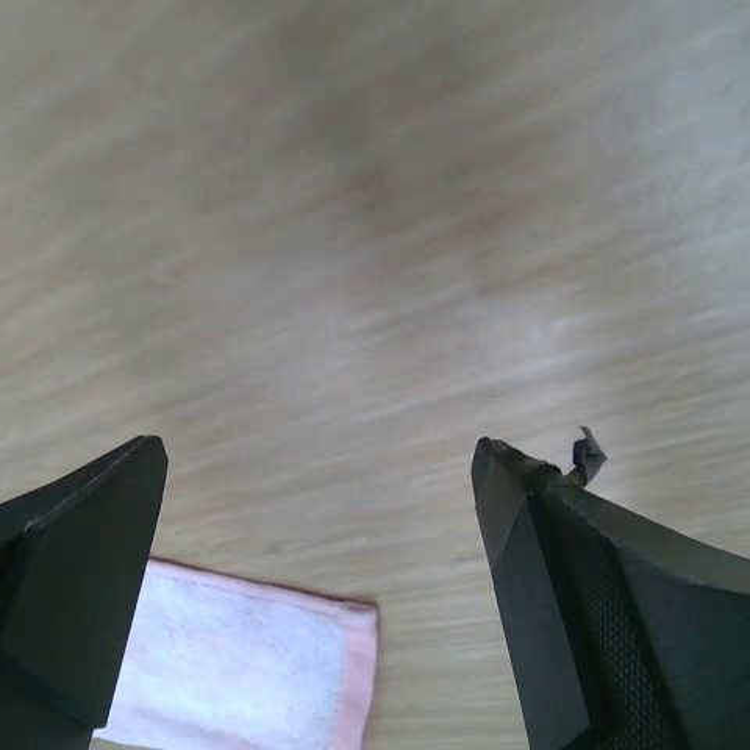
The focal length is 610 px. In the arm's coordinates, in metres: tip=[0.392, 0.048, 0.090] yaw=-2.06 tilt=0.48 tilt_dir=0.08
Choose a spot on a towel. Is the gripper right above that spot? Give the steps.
Towel: at (236, 664)
Spot straight below the gripper: (374, 339)
Offset right in the image: about -0.067 m
Offset up in the image: about -0.201 m
Image right, in the arm's axes = (cos(yaw), sin(yaw)) = (cos(-2.06), sin(-2.06)) = (-0.470, -0.883)
Image up, in the arm's axes = (-sin(yaw), cos(yaw)) = (0.883, -0.470)
Move = offset right * image right + offset up * image up = -0.067 * (-0.470, -0.883) + (-0.201) * (0.883, -0.470) = (-0.146, 0.154) m
New position = tip + move = (0.392, 0.048) + (-0.146, 0.154) = (0.246, 0.202) m
Length of the move = sqrt((-0.146)^2 + 0.154^2) = 0.212 m
Lined up (within 0.02 m)? 0.212 >= 0.02, so no
